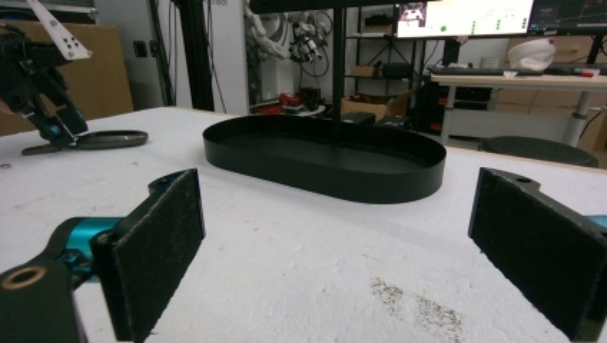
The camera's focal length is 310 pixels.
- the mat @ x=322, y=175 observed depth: 0.29 m
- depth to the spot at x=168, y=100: 1.36 m
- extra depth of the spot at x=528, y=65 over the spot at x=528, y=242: 1.36 m
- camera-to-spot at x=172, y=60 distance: 1.66 m
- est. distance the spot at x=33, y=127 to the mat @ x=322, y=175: 1.99 m
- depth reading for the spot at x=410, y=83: 2.91 m
